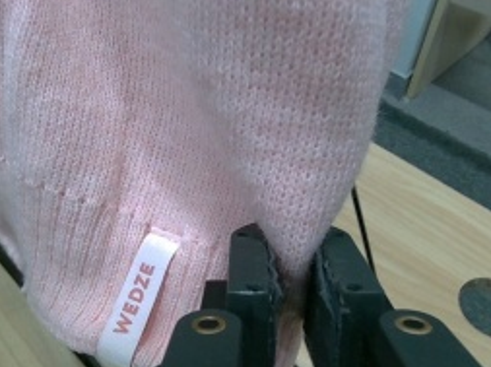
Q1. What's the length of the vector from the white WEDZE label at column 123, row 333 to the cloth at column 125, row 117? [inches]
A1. Approximately 2.7 inches.

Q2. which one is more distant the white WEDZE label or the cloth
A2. It would be the white WEDZE label.

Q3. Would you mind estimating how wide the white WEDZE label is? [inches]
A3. 0.5 inches

